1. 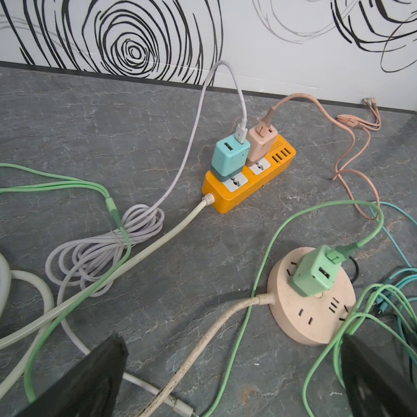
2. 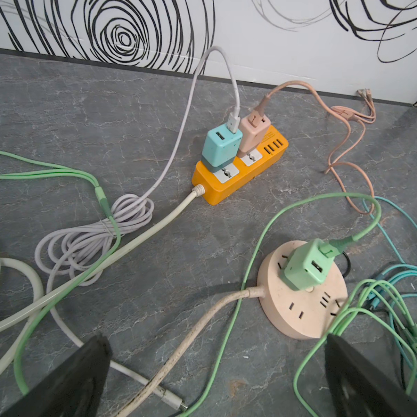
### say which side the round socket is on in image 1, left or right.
right

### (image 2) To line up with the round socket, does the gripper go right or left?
right

